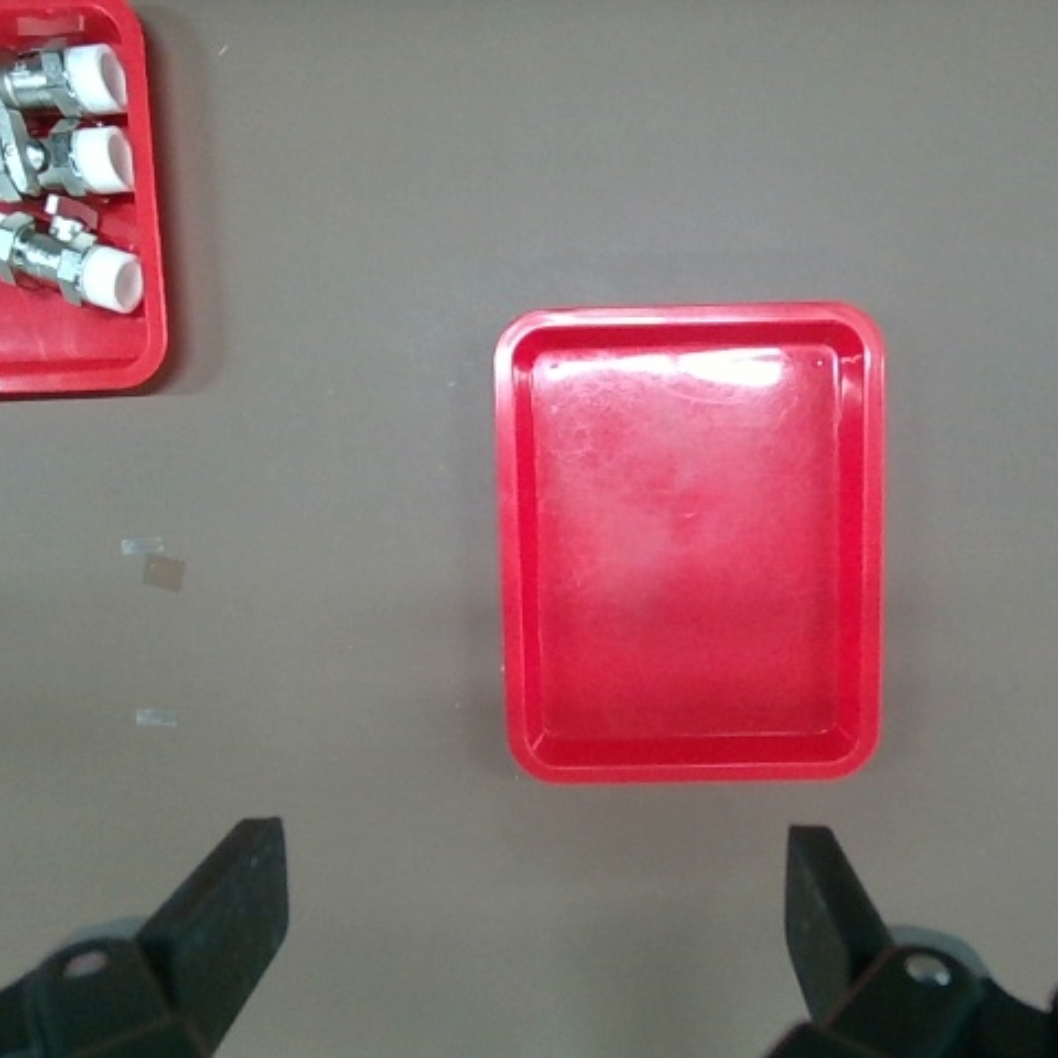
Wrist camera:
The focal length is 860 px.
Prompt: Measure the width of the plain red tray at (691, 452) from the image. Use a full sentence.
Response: The width of the plain red tray at (691, 452) is 10.4 inches.

